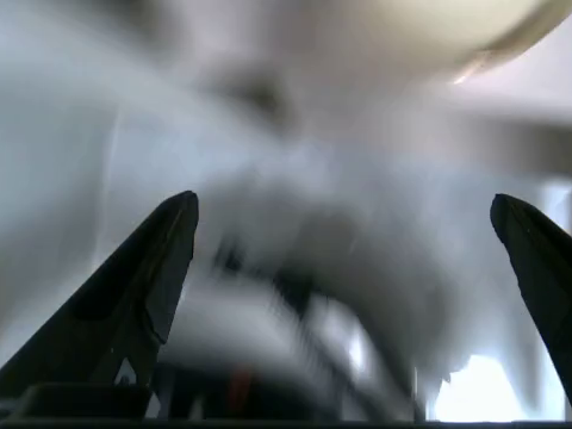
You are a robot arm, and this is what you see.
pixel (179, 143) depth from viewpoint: 29.8 in
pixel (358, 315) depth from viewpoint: 26.2 in
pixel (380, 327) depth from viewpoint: 25.8 in
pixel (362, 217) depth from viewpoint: 25.9 in
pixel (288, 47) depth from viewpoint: 11.2 in
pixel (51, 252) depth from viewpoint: 30.9 in
